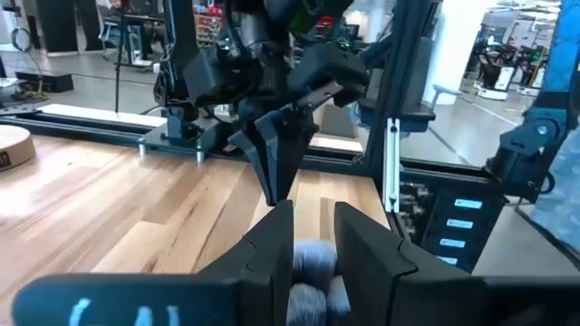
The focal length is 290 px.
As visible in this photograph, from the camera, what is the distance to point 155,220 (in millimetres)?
369

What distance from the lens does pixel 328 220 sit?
0.407 m

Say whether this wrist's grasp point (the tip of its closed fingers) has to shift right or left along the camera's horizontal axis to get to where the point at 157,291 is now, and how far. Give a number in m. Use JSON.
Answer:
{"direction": "left", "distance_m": 0.026}

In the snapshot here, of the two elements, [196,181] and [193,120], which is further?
[193,120]

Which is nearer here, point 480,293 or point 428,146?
point 480,293

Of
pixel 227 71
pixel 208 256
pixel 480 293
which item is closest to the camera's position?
pixel 480 293

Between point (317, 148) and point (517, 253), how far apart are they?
1.842 meters

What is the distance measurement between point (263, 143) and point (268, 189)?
4.4 centimetres

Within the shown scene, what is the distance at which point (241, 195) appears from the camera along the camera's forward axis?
446 millimetres

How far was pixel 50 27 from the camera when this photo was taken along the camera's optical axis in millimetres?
3766

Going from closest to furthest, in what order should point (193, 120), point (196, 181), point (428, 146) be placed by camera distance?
1. point (196, 181)
2. point (193, 120)
3. point (428, 146)

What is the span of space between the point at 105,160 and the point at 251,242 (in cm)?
53.6

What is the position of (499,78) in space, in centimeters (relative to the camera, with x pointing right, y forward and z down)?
(287.6, 402.5, -121.6)

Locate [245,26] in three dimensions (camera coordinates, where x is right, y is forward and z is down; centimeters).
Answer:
(-4.5, 27.9, -13.3)

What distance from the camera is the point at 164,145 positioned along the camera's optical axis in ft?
1.729

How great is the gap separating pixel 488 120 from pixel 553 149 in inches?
158.31

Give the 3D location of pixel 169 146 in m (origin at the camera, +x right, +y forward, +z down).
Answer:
(-0.223, 0.530, -0.036)

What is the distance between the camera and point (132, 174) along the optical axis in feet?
1.545

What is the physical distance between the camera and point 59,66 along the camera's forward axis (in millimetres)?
3869

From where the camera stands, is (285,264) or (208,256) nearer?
(285,264)

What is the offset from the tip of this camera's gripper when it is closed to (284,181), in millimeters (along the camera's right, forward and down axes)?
(-17, 154, -5)

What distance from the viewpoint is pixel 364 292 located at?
76 mm

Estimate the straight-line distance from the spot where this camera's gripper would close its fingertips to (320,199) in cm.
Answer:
35.1

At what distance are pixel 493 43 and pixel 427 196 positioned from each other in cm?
460.4

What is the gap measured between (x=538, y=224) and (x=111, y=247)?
2.759 m

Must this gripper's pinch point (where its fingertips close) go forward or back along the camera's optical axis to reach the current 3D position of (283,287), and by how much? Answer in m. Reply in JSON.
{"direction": "back", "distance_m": 0.035}

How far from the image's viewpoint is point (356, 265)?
8.2cm
